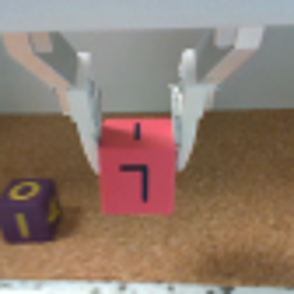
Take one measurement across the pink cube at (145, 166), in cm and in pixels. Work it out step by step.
Actual size ≈ 3.2 cm
Opposite edges: (103, 166), (173, 166)
Size in pixels = 173 - 103 = 70 px
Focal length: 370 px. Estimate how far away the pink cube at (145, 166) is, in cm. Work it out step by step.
Depth = focal length · actual size / size in pixels = 370 · 3.2 / 70 = 16.9 cm
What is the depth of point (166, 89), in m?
0.47
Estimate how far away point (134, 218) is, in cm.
28.3
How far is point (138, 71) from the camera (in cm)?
46.6
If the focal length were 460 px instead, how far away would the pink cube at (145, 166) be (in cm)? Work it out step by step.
Depth = focal length · actual size / size in pixels = 460 · 3.2 / 70 = 21.0 cm
